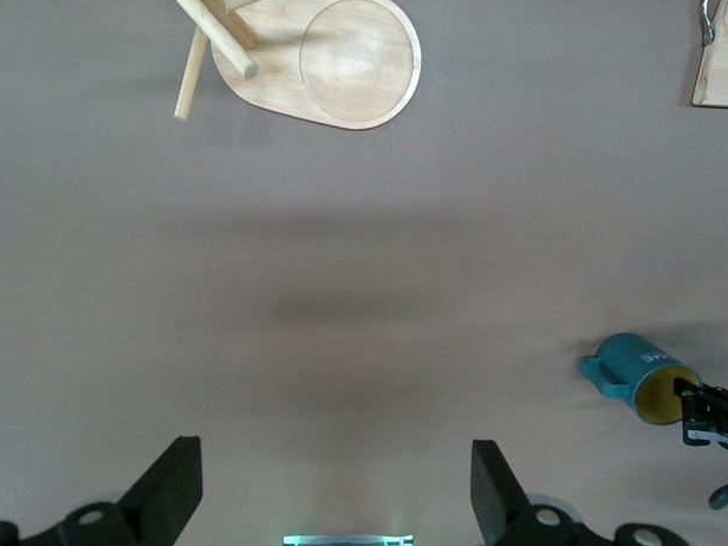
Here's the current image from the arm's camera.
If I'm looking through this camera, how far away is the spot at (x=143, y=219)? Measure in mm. 527 mm
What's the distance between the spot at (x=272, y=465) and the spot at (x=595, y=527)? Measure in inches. 19.8 in
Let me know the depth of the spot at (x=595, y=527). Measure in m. 0.695 m
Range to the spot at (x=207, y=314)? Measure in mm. 566 mm
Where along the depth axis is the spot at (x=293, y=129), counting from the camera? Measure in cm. 50.3 cm
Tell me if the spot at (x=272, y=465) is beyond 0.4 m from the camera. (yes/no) yes
